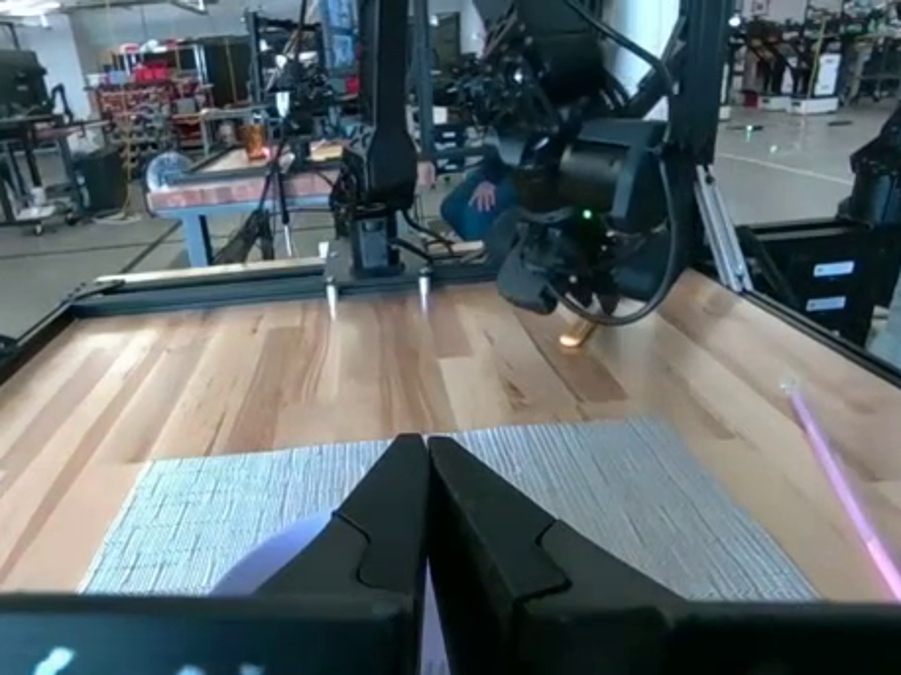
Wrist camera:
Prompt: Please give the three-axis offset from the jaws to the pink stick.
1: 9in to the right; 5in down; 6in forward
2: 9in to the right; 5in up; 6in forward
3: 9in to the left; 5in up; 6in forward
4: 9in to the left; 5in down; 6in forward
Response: 1

